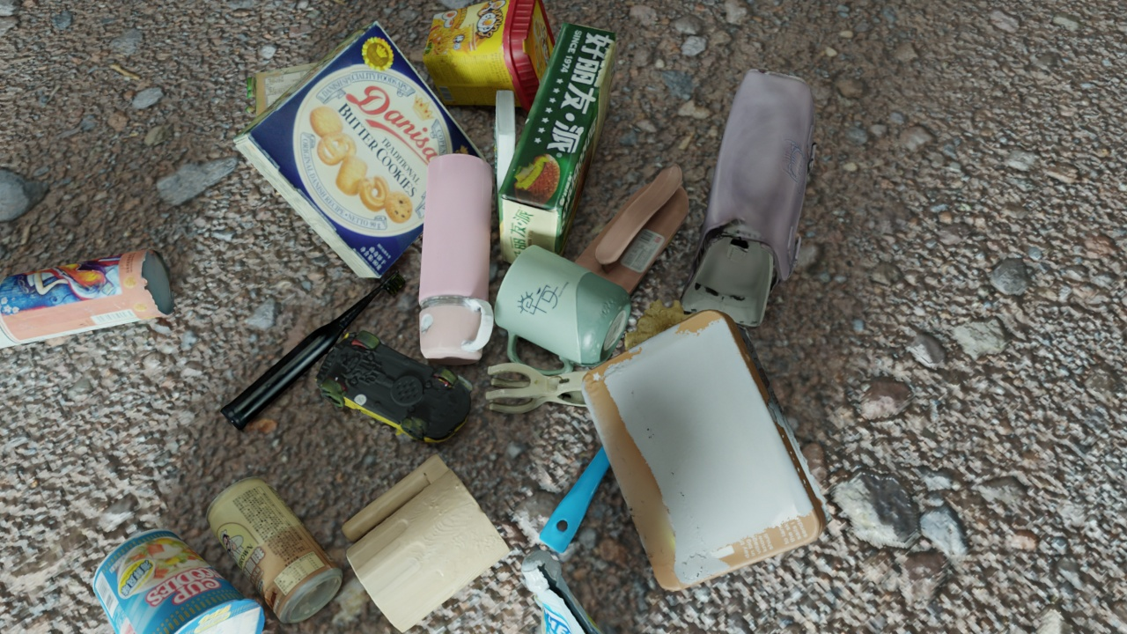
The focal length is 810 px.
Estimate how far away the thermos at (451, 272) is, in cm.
76.8
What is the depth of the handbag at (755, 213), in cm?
76.4
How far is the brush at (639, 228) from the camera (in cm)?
79.6
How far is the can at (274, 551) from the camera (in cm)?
66.3
